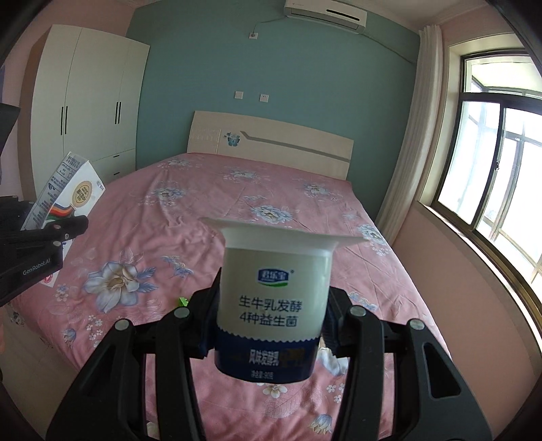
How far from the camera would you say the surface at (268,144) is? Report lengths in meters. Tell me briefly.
It's roughly 2.06 m from the lens.
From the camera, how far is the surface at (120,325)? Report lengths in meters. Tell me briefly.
Depth: 0.06 m.
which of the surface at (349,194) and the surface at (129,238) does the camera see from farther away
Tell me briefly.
That's the surface at (349,194).
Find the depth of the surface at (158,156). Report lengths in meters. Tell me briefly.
Its depth is about 2.30 m.
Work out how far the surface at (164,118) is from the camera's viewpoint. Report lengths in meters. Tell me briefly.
Somewhere near 2.08 m.
